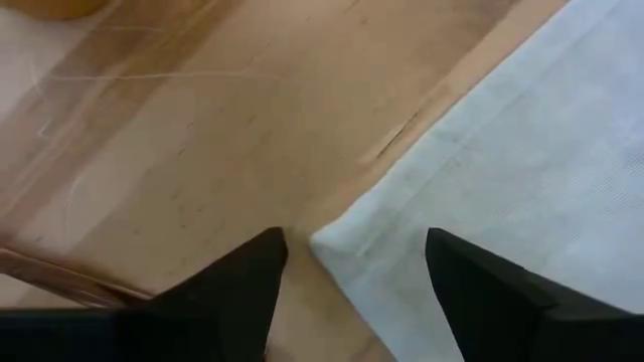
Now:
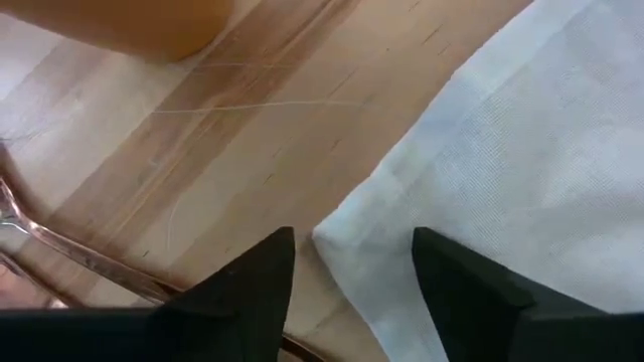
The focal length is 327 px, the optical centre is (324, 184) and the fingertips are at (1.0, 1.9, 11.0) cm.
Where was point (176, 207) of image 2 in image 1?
[74, 187]
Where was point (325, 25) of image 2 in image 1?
out of view
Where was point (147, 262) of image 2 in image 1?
[42, 249]
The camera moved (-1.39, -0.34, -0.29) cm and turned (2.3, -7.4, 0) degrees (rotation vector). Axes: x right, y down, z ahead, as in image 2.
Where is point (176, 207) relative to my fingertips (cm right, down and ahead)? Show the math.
Same point in image 1: (74, 187)
Lens distortion: small
With the camera's turn undone = (74, 187) rotated by (-2.3, 7.4, 0) degrees = (135, 199)
Disparity in x = 135 − 176 = -41 px
Pixels from centre = 135 − 324 = -189 px
Depth = (focal length × move right − pixels from centre × move ahead) ÷ disparity = (327 × (-1.39) − (-189) × (-0.29)) ÷ (-41) = (-454.53 − 54.81) ÷ (-41) = -509.34 ÷ (-41) = 12.4 cm
Right of the camera = (x − centre x) × depth ÷ focal length = (176 − 324) × 12.4 ÷ 327 = -5.6 cm
Down from the camera = (y − centre y) × depth ÷ focal length = (207 − 184) × 12.4 ÷ 327 = 0.9 cm
From the fingertips = (right, down, depth) − fingertips = (-5.6, 0.9, 12.4) − (1.0, 1.9, 11.0) = (-6.6, -1.0, 1.4) cm
Would closing now pinch that exact spot? no
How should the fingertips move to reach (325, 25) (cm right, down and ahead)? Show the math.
Same point in image 1: out of view, so can't triangulate
Depth ≈ 11.6 cm
Right of the camera = (x − centre x) × depth ÷ focal length = (325 − 324) × 11.6 ÷ 327 = 0.0 cm
Down from the camera = (y − centre y) × depth ÷ focal length = (25 − 184) × 11.6 ÷ 327 = -5.6 cm
From the fingertips = (right, down, depth) − fingertips = (0.0, -5.6, 11.6) − (1.0, 1.9, 11.0) = (-1.0, -7.5, 0.6) cm
Would closing now pinch that exact spot? no
